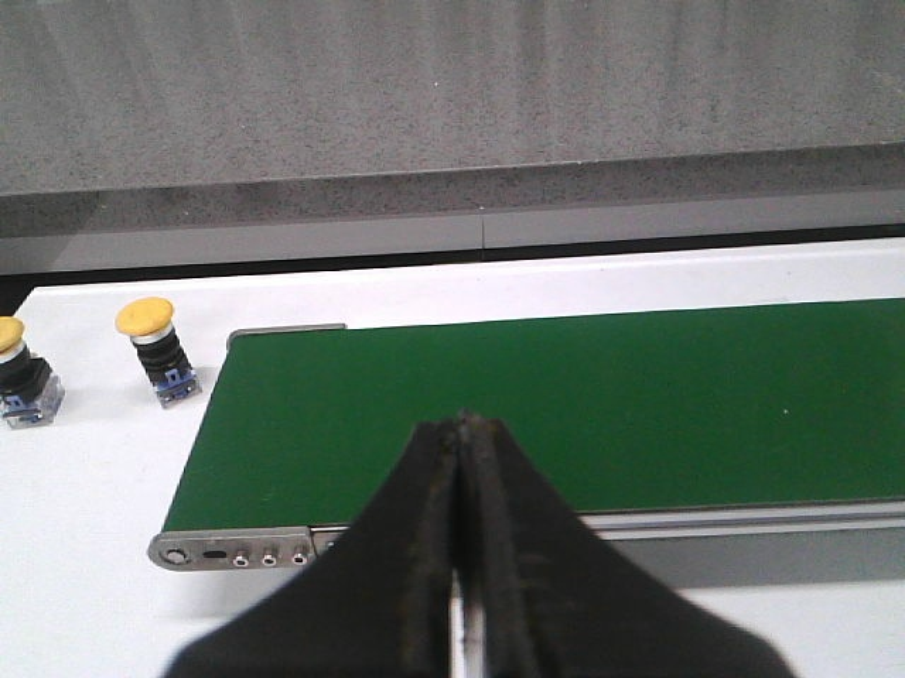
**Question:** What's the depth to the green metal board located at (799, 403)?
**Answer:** About 15.0 inches

